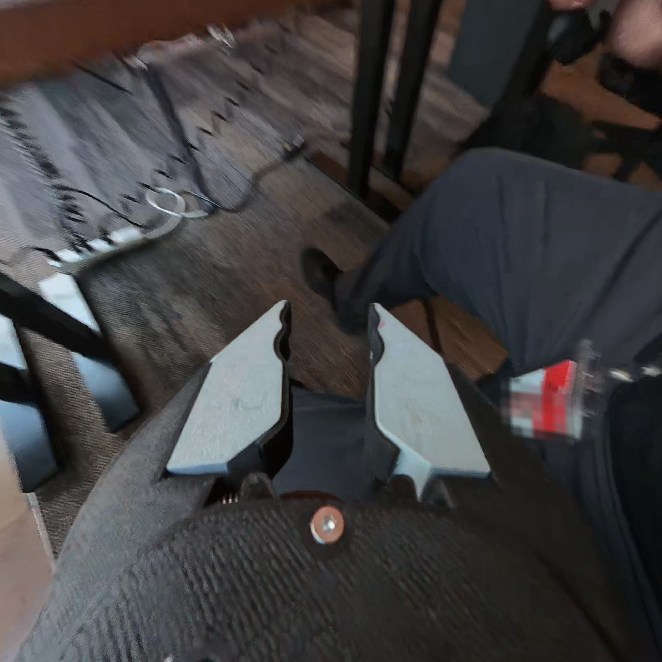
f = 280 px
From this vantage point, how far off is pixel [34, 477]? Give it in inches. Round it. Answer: Pixel [34, 477] sits about 24 in away.
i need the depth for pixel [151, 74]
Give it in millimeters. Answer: The camera is 1465 mm from pixel [151, 74].
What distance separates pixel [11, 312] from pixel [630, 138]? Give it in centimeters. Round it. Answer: Around 186 cm, point to point.
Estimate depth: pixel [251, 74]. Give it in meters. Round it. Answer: Around 1.52 m.
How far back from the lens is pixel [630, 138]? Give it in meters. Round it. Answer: 0.97 m.
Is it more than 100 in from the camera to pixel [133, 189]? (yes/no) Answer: No
